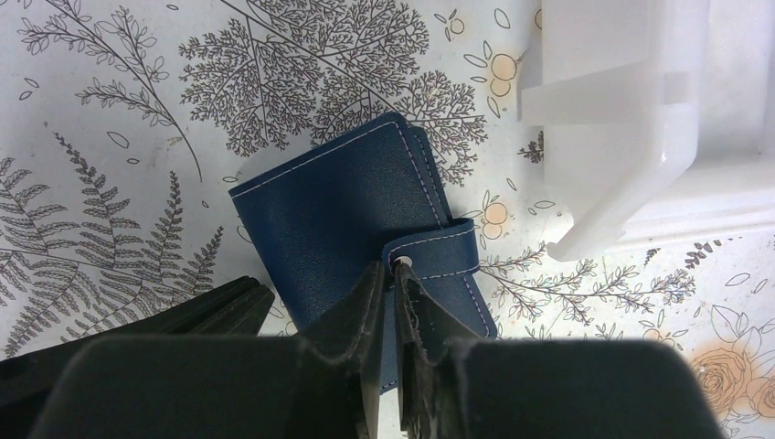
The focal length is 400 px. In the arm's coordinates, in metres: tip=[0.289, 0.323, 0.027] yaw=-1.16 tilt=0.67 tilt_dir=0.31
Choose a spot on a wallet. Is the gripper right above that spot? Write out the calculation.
Wallet: pixel (345, 209)
Where the gripper would land: (385, 255)
Gap right in the picture ~ -0.016 m
Gap up in the picture ~ 0.023 m
Picture right, in the arm's axes = (cos(yaw), sin(yaw)) = (cos(-1.16), sin(-1.16)) = (0.399, -0.917)
Picture up, in the arm's axes = (-sin(yaw), cos(yaw)) = (0.917, 0.399)
Move = gap right * picture right + gap up * picture up = -0.016 * (0.399, -0.917) + 0.023 * (0.917, 0.399) = (0.015, 0.024) m
Goal = tip + move = (0.289, 0.323) + (0.015, 0.024) = (0.304, 0.347) m
Length of the move = sqrt(0.015**2 + 0.024**2) = 0.028 m
Lined up (within 0.02 m)? 0.028 >= 0.02, so no
